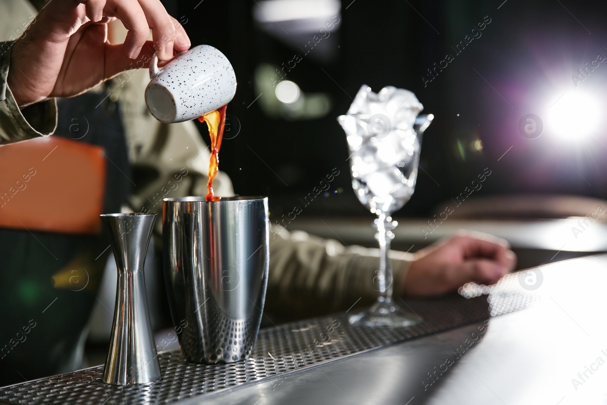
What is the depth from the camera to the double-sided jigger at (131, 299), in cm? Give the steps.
Edge pixels: (130, 213), (132, 384)
Physical span across the line of sight ≈ 14.7 cm
Span in the image = √((132 − 130)² + (384 − 213)²) = 171 px
Focal length ≈ 530 px
Distance = focal length × physical span / span in the image = 530 × 14.7 / 171 = 45.6 cm
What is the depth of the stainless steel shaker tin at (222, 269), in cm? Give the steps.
Edge pixels: (226, 197), (226, 363)
Physical span across the line of sight ≈ 15.9 cm
Span in the image = 363 − 197 = 166 px
Distance = focal length × physical span / span in the image = 530 × 15.9 / 166 = 50.8 cm
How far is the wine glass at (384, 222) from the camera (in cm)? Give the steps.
Edge pixels: (420, 116), (407, 326)
Physical span across the line of sight ≈ 30.1 cm
Span in the image = √((420 − 407)² + (326 − 116)²) = 210 px
Distance = focal length × physical span / span in the image = 530 × 30.1 / 210 = 76.0 cm
